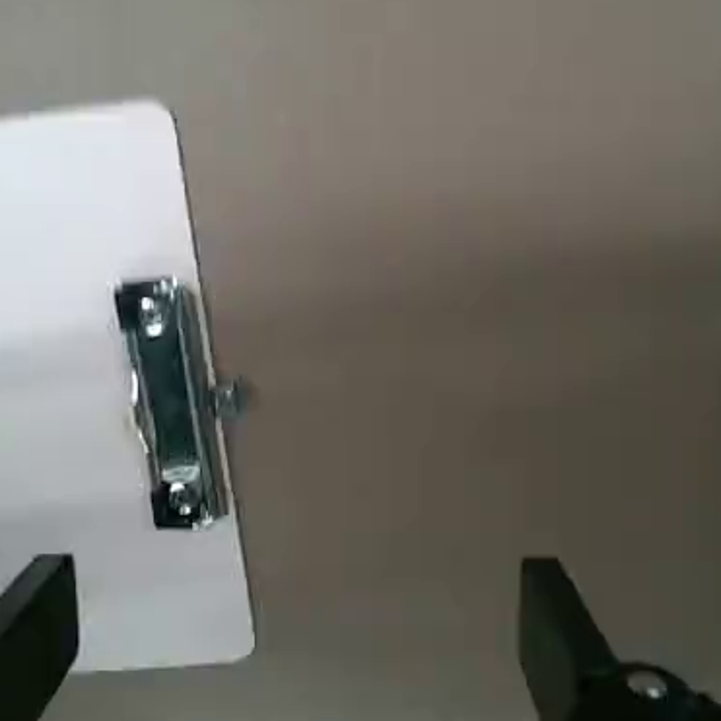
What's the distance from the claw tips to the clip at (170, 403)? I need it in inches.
roughly 5.3 inches
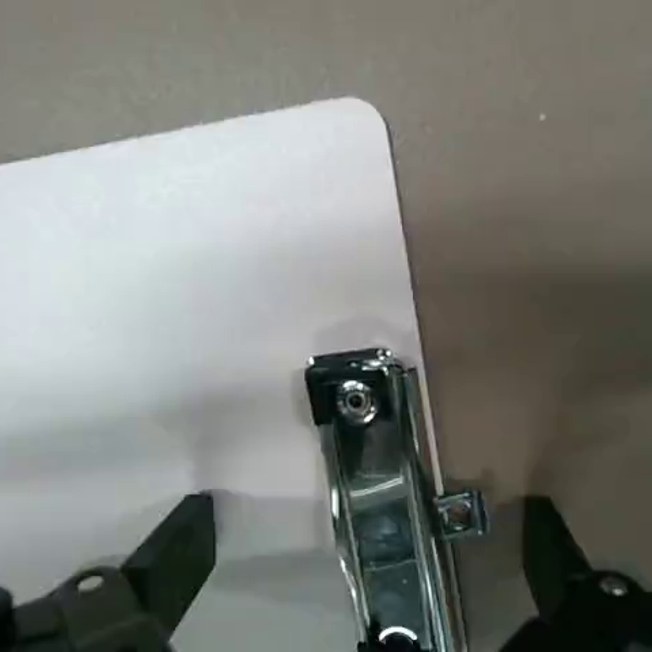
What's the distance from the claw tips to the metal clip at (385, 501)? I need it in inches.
roughly 1.0 inches
